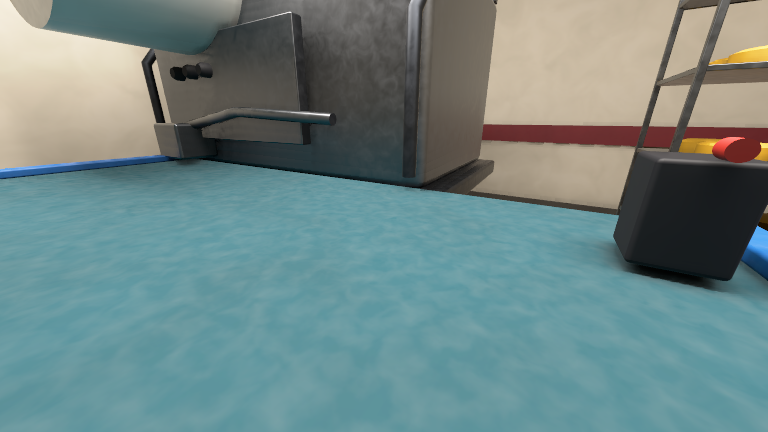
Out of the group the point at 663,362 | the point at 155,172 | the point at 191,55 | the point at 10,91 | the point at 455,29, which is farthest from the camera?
the point at 10,91

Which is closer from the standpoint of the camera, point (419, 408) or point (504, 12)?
point (419, 408)

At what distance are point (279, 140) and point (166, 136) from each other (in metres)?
0.925

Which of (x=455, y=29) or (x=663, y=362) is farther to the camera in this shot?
(x=455, y=29)

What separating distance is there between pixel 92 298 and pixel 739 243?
3.612ft

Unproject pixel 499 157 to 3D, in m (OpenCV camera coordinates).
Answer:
(1.680, -0.851, 4.026)

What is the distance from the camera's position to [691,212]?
487mm

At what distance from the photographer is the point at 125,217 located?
855mm

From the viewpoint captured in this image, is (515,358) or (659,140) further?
(659,140)

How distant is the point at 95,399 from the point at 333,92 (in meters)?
1.353

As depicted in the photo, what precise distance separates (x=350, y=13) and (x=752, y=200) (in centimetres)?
137.9

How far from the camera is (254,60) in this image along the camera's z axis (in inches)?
57.72

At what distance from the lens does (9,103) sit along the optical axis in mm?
2150

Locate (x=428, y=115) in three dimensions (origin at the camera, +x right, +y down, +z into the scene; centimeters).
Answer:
(19.5, -44.1, 121.5)

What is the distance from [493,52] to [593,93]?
132.4cm

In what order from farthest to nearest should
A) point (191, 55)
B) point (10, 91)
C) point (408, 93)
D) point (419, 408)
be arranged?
point (10, 91) → point (191, 55) → point (408, 93) → point (419, 408)

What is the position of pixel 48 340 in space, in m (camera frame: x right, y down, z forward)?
(-0.462, 0.172, 0.382)

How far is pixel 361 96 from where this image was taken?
1308 mm

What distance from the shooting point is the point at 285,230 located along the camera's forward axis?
76.1cm

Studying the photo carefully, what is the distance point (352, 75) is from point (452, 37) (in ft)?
1.645

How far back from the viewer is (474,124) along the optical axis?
6.343ft

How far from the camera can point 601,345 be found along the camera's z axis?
37.8 cm

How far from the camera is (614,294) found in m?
0.488
